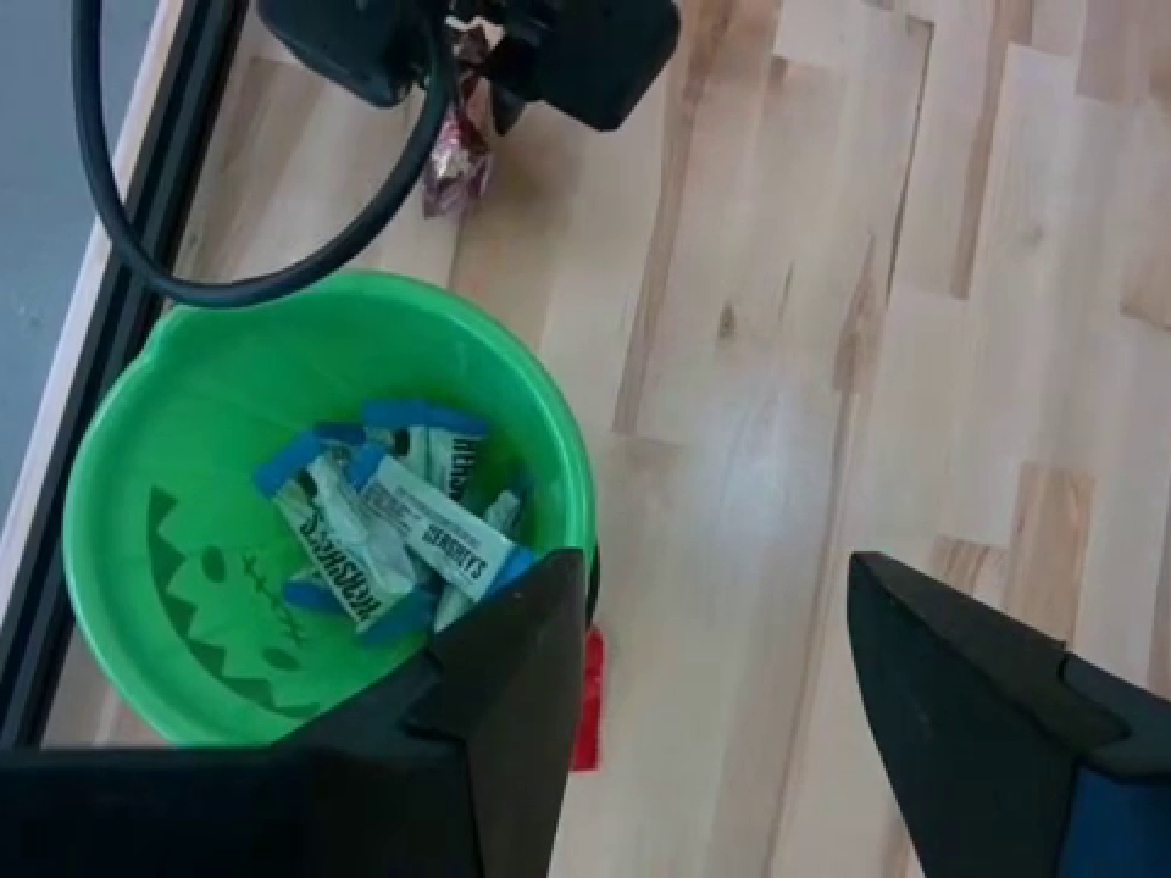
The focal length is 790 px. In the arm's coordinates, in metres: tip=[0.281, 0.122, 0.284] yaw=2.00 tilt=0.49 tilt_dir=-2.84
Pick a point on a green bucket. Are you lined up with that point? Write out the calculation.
Green bucket: at (181, 464)
Spot straight below the gripper: (632, 565)
Gap right in the picture ≈ -0.170 m
Gap up in the picture ≈ 0.036 m
Picture right, in the arm's axes = (cos(yaw), sin(yaw)) = (cos(2.00), sin(2.00)) = (-0.416, 0.909)
Picture up, in the arm's axes = (-sin(yaw), cos(yaw)) = (-0.909, -0.416)
Move = gap right × picture right + gap up × picture up = -0.170 × (-0.416, 0.909) + 0.036 × (-0.909, -0.416) = (0.038, -0.170) m
New position = tip + move = (0.281, 0.122) + (0.038, -0.170) = (0.319, -0.048) m
Distance to move = √(0.038² + (-0.170)²) = 0.174 m
Lined up (within 0.02 m)? 0.174 ≥ 0.02, so no
